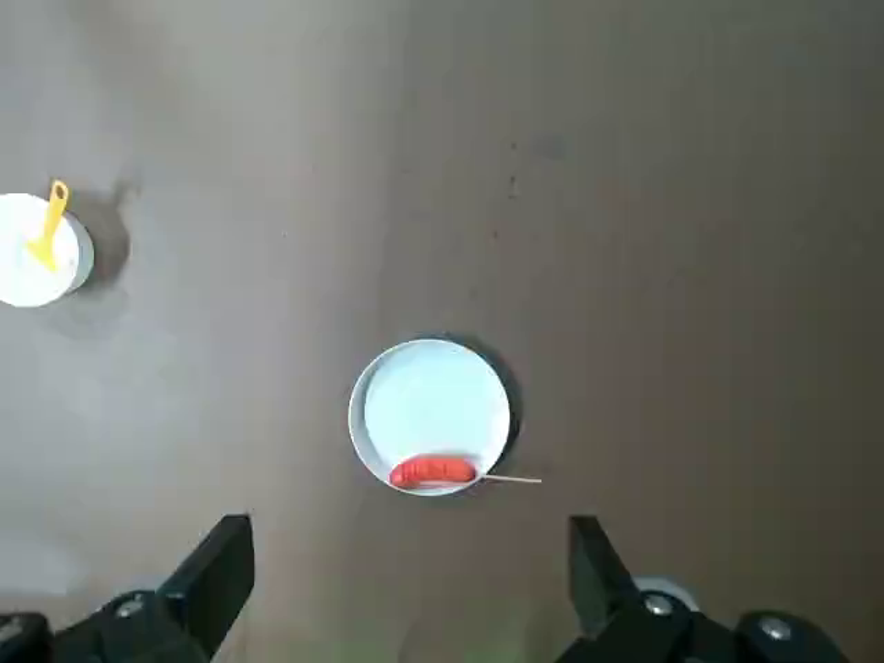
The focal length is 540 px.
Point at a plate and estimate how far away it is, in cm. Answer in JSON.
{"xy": [431, 388], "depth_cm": 62.1}
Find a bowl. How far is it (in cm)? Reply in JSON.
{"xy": [69, 267], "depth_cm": 58.5}
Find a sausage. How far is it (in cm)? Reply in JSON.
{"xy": [431, 471], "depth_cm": 60.9}
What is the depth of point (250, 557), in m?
0.14
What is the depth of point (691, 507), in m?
0.64
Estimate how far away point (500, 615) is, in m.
0.66
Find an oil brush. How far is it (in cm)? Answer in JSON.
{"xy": [54, 228], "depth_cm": 56.4}
